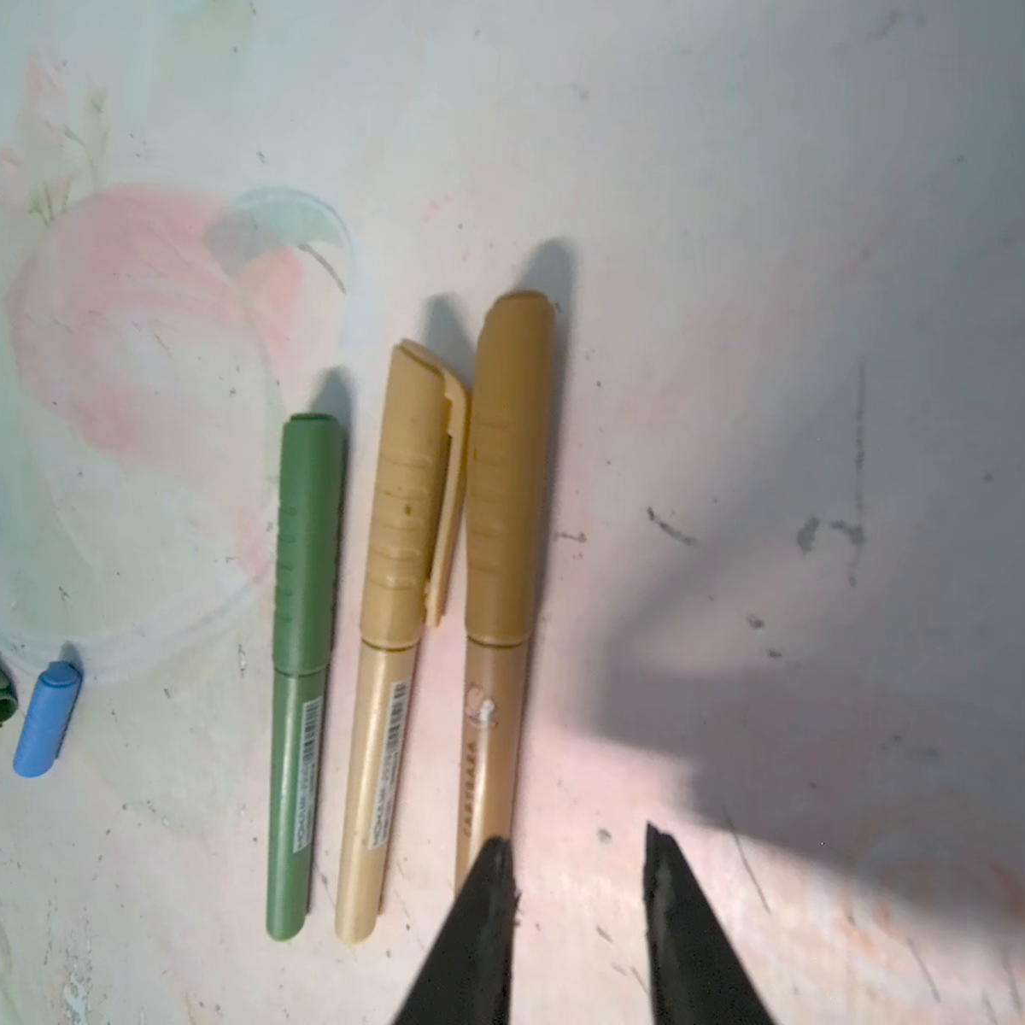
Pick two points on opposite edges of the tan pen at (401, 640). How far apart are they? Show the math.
True size ≈ 13.5 cm
Opposite edges: (370, 932), (432, 355)
Size in pixels = √((432 − 370)² + (932 − 355)²) = 580 px
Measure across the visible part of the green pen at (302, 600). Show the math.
True size ≈ 13.8 cm
Opposite edges: (281, 940), (315, 413)
Size in pixels = √((315 − 281)² + (940 − 413)²) = 528 px
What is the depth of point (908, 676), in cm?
8.6
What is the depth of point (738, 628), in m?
0.10
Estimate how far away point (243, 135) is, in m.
0.14
